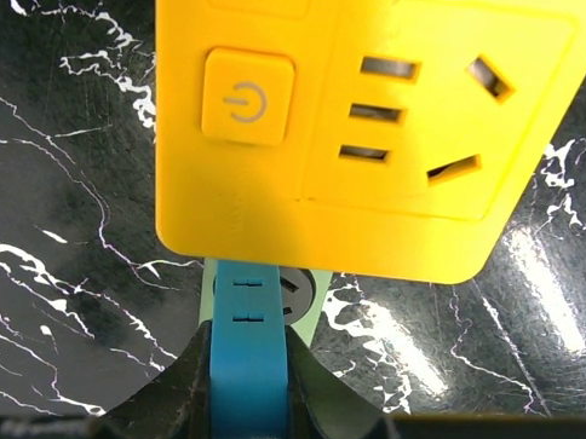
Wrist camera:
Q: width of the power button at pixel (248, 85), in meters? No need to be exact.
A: about 0.01 m
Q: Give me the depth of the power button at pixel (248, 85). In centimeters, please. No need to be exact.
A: about 6 cm
